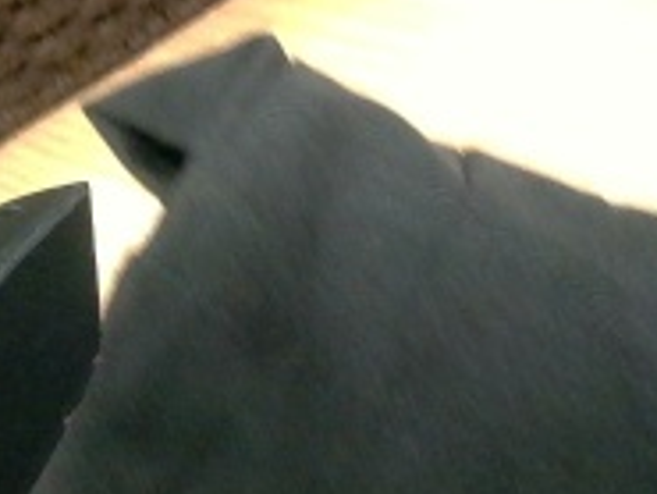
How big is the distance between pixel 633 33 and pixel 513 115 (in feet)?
0.19

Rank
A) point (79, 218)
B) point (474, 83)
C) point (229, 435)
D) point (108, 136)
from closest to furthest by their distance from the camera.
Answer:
point (79, 218) → point (229, 435) → point (108, 136) → point (474, 83)

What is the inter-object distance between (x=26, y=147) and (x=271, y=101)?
12.1cm

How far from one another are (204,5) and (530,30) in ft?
0.37

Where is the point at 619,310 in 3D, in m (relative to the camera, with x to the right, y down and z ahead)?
(0.052, 0.011, 0.139)

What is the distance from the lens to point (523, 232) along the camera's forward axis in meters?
0.14

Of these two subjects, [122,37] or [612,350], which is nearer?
[612,350]

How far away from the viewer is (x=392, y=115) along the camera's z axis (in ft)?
0.52

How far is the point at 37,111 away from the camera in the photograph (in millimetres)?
237

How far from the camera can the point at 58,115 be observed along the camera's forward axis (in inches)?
9.51

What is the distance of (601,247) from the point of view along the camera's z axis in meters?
0.15

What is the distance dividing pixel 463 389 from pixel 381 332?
0.02m

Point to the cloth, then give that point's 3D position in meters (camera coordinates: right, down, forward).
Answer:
(406, 392), at (0.013, 0.024, 0.128)

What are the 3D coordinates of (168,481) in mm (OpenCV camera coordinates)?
(-24, 35, 118)

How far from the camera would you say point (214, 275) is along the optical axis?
0.12 m

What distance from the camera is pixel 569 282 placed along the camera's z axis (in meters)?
0.14

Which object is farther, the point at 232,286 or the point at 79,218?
the point at 232,286

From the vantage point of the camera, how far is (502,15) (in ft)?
0.85
